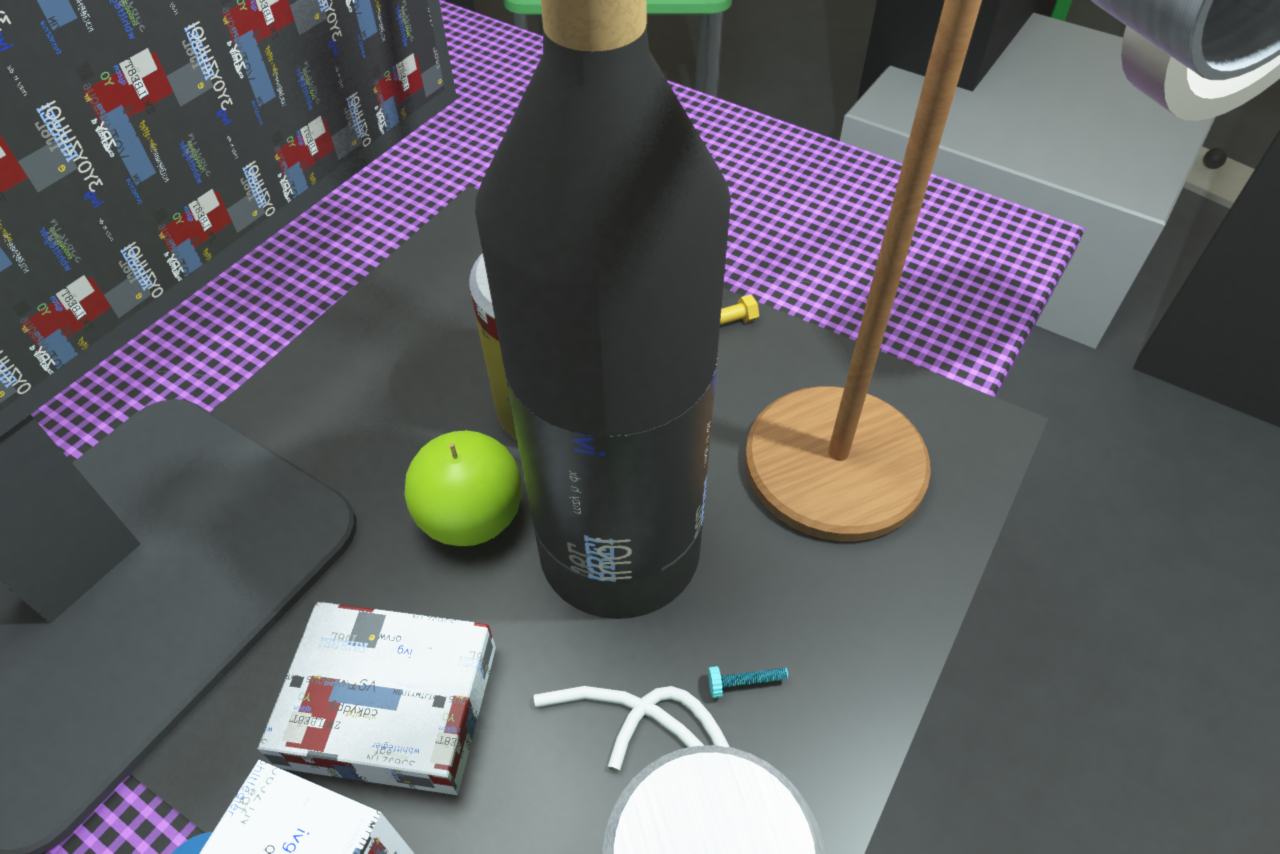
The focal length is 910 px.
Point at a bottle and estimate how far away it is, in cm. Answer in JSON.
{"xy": [607, 308], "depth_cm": 29.6}
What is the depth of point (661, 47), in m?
2.481
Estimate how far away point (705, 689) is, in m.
0.448
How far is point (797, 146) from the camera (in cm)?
72.3
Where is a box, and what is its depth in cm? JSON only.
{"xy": [381, 698], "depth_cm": 41.8}
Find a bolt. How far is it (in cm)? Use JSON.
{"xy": [742, 678], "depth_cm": 44.2}
